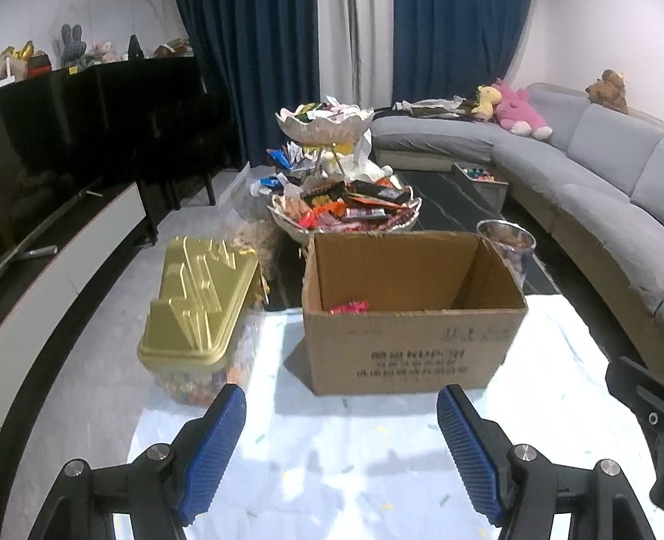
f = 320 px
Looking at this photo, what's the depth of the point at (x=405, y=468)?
Around 295 millimetres
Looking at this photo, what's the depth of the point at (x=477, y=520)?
Around 231 millimetres
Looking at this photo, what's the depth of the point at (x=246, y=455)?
Around 315 millimetres
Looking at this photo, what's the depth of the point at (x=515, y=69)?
Around 2099 millimetres
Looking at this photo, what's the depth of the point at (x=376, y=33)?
Around 2008 millimetres
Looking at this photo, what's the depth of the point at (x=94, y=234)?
Around 1105 millimetres
